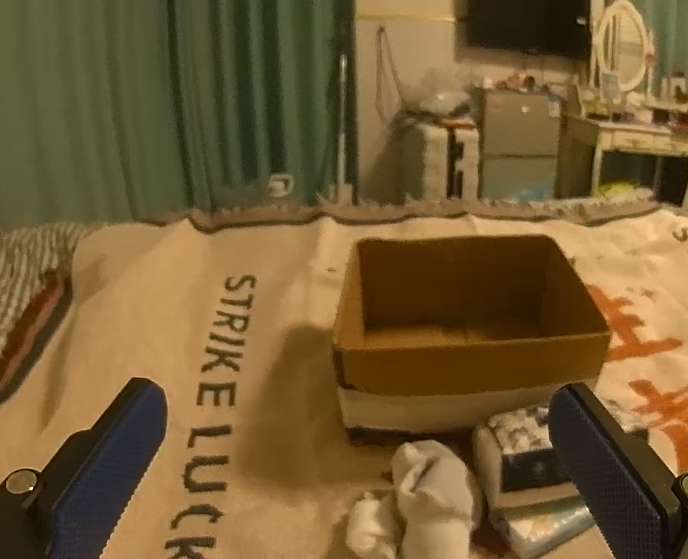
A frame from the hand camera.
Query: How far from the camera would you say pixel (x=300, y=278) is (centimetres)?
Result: 58.9 centimetres
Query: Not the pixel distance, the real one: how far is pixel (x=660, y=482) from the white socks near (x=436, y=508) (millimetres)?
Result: 219 millimetres
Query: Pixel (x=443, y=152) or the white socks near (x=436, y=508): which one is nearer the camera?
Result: The white socks near (x=436, y=508)
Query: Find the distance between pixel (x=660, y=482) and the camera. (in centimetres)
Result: 6.4 centimetres
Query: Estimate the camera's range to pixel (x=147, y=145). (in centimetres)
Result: 175.3 centimetres
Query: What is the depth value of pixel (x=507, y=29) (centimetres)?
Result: 196.0 centimetres
